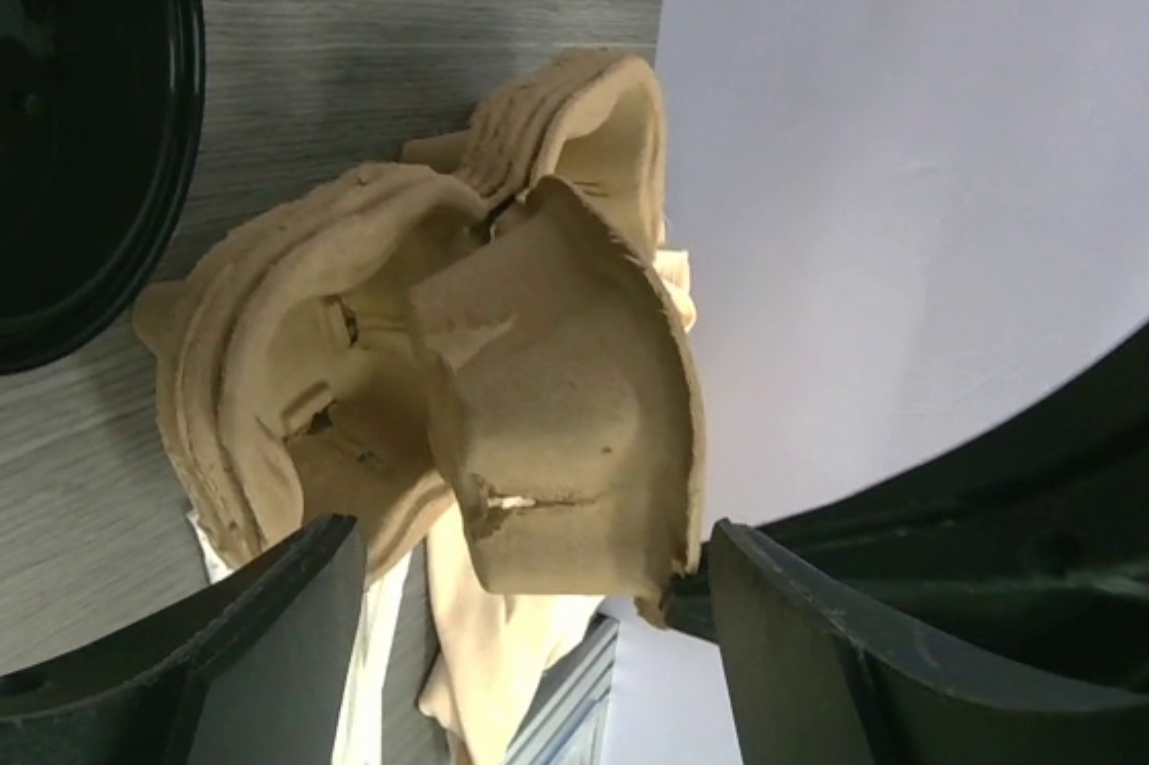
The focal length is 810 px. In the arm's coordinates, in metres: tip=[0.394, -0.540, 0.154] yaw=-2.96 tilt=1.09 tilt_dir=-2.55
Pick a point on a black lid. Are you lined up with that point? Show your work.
Black lid: pixel (46, 54)
Going straight down, the gripper lands at: (270, 445)
Offset right in the picture ≈ -0.016 m
Offset up in the picture ≈ 0.079 m
Picture right, in the arm's axes = (cos(yaw), sin(yaw)) = (cos(-2.96), sin(-2.96)) = (-0.984, -0.181)
Picture up, in the arm's axes = (-sin(yaw), cos(yaw)) = (0.181, -0.984)
Move = offset right · picture right + offset up · picture up = -0.016 · (-0.984, -0.181) + 0.079 · (0.181, -0.984) = (0.030, -0.075) m
Target = tip + move = (0.394, -0.540) + (0.030, -0.075) = (0.424, -0.615) m
Length of the move = √(0.030² + (-0.075)²) = 0.081 m
Lined up (within 0.02 m)? 0.081 ≥ 0.02, so no
